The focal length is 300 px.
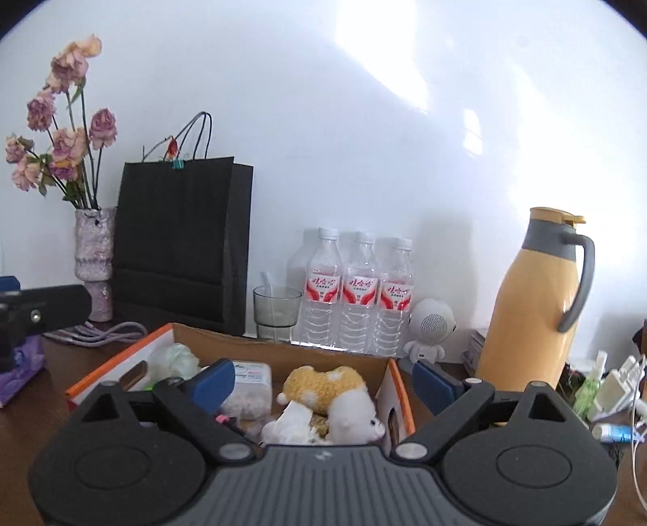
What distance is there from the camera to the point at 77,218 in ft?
1.445

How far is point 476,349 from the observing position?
50.7cm

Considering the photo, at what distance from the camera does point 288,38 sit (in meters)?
0.441

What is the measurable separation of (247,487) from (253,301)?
19.17 inches

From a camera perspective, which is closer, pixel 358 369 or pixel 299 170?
pixel 358 369

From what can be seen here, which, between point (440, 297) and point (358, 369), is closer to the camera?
point (358, 369)

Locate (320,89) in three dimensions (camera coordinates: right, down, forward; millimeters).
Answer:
(-11, -375, 468)

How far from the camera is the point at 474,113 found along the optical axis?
0.451 meters

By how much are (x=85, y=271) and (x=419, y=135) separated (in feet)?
2.290

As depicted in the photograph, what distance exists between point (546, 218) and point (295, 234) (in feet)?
1.362

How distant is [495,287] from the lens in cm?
52.6

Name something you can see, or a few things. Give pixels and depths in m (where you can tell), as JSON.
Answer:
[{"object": "plush toy", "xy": [327, 390], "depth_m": 0.347}, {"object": "yellow thermos jug", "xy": [533, 299], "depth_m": 0.323}, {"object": "lilac cable", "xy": [96, 333]}, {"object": "dark wooden table", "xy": [24, 424]}, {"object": "crumpled white tissue", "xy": [289, 423], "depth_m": 0.294}]

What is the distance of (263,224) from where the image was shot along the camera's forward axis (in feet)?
1.759

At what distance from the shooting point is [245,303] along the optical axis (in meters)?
0.560

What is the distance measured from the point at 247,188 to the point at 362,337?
328mm

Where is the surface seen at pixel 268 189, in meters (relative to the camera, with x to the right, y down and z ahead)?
(-0.105, -0.186, 0.520)

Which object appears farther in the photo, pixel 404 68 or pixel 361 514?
pixel 404 68

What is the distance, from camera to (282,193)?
1.708 ft
